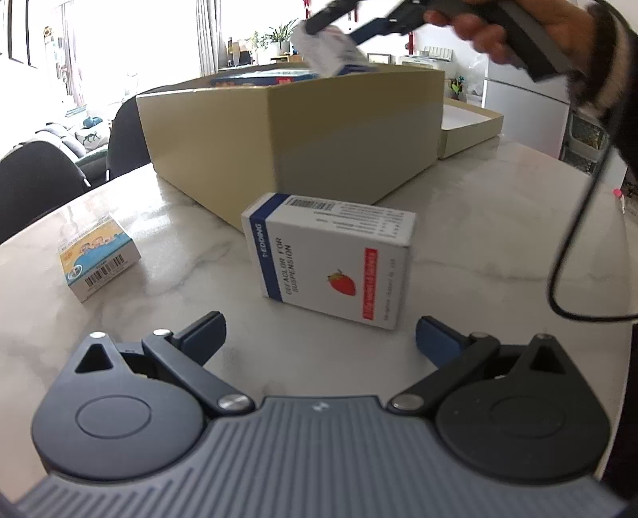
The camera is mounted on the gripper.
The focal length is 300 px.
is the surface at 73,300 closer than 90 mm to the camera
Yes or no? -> no
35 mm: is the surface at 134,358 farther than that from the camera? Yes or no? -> yes
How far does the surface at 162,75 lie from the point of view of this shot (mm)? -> 3452 mm
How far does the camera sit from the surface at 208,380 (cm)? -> 7.2 cm
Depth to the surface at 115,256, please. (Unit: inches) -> 7.4 in
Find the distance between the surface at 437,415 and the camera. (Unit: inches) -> 2.2 in
